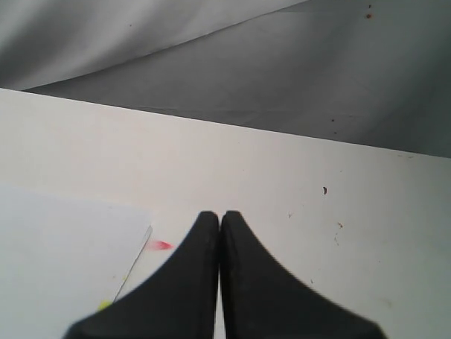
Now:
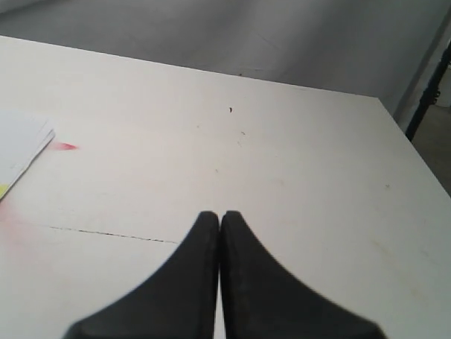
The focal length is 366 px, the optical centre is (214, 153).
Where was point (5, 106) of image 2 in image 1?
[109, 194]
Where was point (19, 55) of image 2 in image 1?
[121, 129]
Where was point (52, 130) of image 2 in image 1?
[150, 226]
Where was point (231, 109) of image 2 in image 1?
[325, 190]
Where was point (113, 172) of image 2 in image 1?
hidden
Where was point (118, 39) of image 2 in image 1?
[208, 89]
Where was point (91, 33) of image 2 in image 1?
[182, 84]
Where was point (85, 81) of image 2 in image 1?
[178, 158]
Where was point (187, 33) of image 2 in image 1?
[276, 81]
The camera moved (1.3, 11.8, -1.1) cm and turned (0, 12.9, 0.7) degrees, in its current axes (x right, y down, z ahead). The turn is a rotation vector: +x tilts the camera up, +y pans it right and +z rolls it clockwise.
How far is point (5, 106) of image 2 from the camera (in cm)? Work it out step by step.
In image 1: (109, 194)
Lens distortion: small
Without the rotation = (109, 194) rotated by (0, -12.9, -0.7) degrees = (12, 200)
Shift in y = 200 − 106 = 94 px
Pixels from centre = 200 − 153 = 47 px
Depth = (focal length × move down − pixels from centre × move ahead) / shift = (366 × 11.8 − 47 × (-1.1)) / 94 = (4318.8 − (-51.7)) / 94 = 4370.5 / 94 = 46.5 cm
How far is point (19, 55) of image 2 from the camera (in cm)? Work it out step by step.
In image 1: (121, 129)
Lens distortion: small
Without the rotation = (121, 129) rotated by (0, -12.9, -0.7) degrees = (26, 129)
Shift in y = 129 − 55 = 74 px
Pixels from centre = 129 − 153 = -24 px
Depth = (focal length × move down − pixels from centre × move ahead) / shift = (366 × 11.8 − (-24) × (-1.1)) / 74 = (4318.8 − 26.4) / 74 = 4292.4 / 74 = 58.0 cm
